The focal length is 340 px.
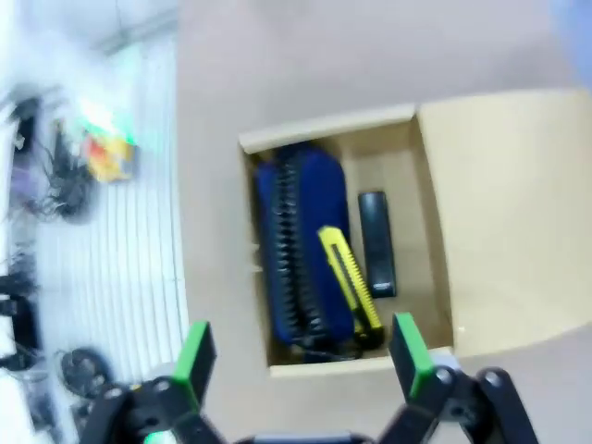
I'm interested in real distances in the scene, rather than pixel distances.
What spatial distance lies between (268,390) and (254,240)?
0.686ft

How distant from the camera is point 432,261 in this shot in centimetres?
35.6

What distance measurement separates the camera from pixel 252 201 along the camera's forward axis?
1.078 feet

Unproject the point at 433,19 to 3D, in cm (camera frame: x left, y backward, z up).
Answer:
(-19.2, -37.6, 29.3)

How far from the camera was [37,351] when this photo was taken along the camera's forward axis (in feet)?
2.209

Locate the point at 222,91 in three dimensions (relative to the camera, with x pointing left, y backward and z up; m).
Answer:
(0.106, -0.447, 0.199)

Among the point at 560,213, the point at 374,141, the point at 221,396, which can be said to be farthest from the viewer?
the point at 221,396

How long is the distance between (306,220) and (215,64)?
310 millimetres

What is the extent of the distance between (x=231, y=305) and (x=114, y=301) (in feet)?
1.225

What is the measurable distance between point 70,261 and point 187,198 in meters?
0.464

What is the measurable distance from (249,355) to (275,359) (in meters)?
0.105

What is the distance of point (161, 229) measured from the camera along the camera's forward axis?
613 mm

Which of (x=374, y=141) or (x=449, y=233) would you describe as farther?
(x=374, y=141)

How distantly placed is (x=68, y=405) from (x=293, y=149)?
849 millimetres

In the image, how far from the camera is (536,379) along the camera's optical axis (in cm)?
30.9

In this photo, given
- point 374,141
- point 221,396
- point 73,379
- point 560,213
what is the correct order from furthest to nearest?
point 73,379
point 221,396
point 374,141
point 560,213

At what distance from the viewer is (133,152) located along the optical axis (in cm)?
63.6

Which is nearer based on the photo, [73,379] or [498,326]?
[498,326]

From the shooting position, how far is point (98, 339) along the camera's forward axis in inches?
24.98

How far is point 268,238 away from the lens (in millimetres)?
310

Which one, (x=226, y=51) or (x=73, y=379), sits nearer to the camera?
(x=226, y=51)

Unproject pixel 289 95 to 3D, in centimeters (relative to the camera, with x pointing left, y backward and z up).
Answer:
(0.9, -42.1, 17.7)

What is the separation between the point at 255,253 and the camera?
1.074 feet
